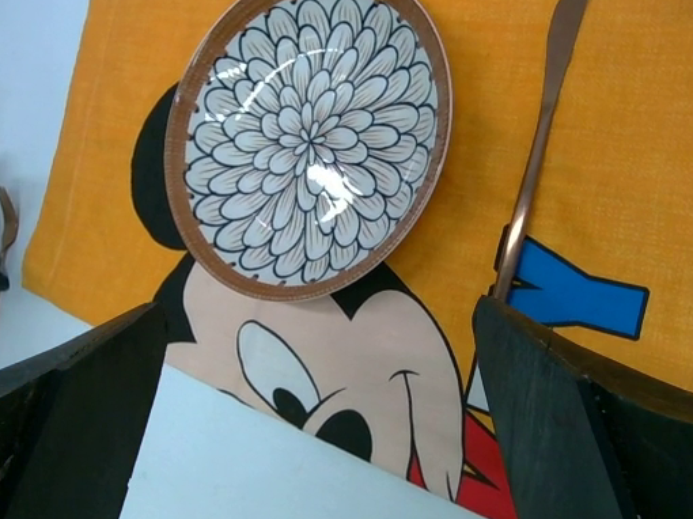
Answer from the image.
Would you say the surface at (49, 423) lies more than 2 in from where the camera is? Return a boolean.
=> True
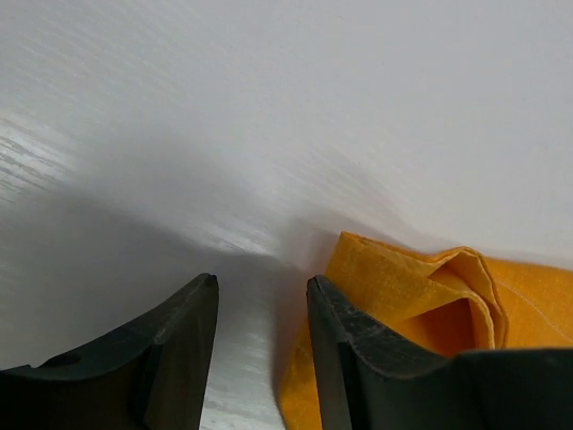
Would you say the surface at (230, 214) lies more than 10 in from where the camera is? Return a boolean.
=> False
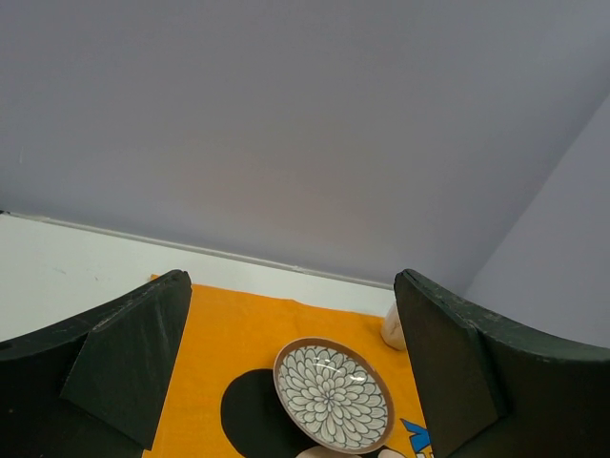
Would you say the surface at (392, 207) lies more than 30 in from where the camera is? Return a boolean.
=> True
